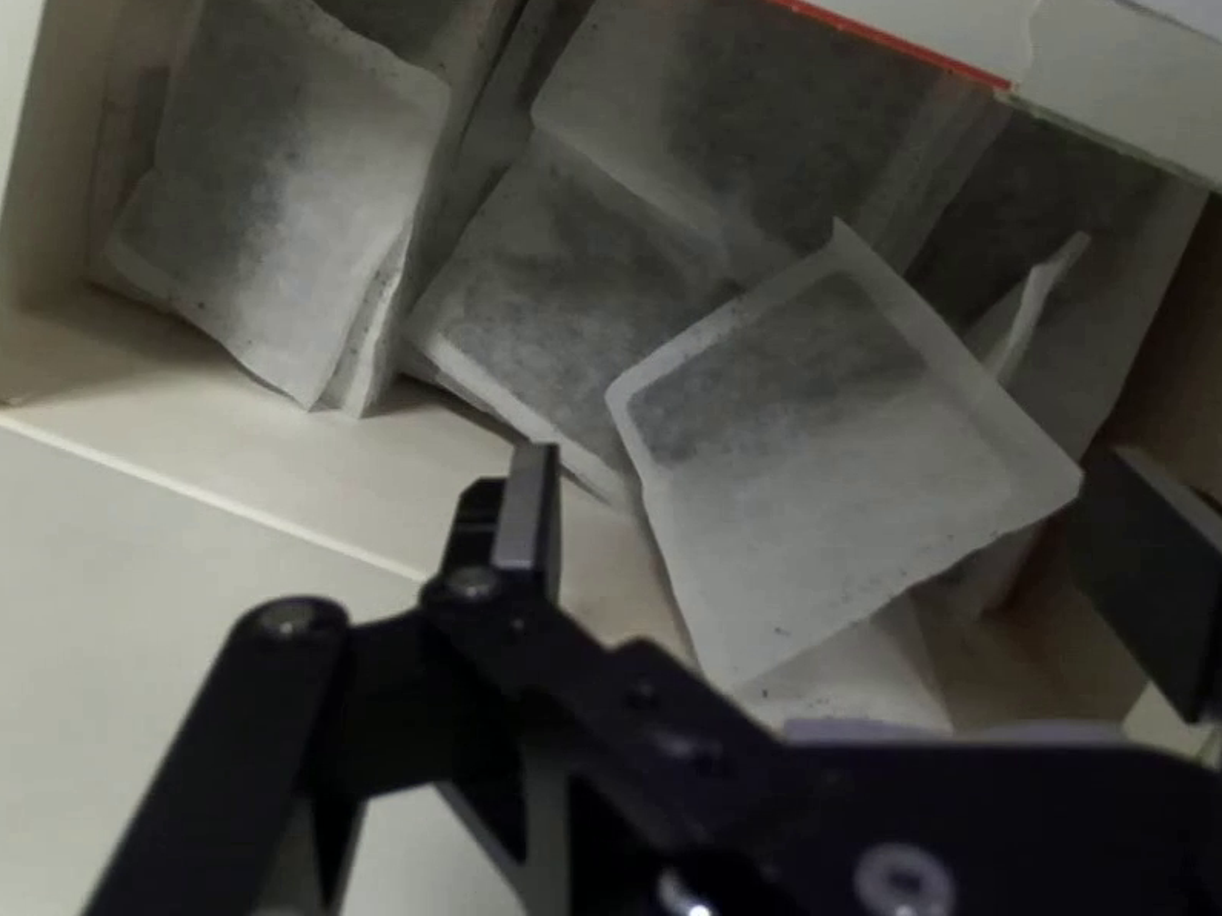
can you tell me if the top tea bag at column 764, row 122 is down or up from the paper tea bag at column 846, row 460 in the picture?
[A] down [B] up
B

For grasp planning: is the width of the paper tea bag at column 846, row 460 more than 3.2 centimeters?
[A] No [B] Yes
B

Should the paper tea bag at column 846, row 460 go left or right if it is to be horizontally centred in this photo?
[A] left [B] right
A

